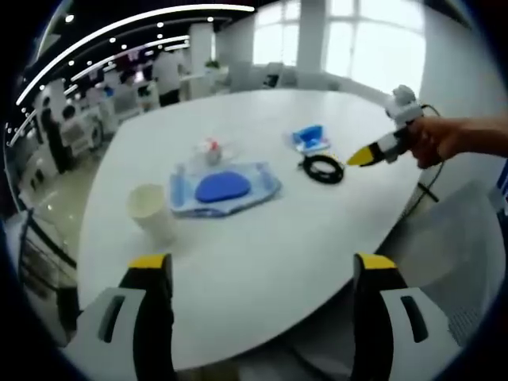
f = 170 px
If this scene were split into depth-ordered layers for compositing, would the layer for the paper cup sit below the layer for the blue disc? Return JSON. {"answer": "no"}
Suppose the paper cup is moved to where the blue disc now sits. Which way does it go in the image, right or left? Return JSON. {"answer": "right"}
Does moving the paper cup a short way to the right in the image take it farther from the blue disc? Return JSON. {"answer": "no"}
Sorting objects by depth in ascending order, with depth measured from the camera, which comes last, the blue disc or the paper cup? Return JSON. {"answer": "the blue disc"}
